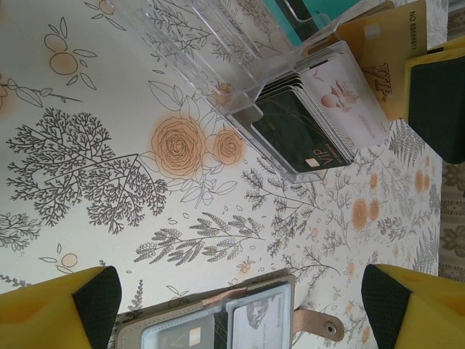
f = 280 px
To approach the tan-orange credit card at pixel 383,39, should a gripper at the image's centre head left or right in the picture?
Right.

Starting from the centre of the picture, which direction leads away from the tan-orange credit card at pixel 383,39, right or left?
Left.

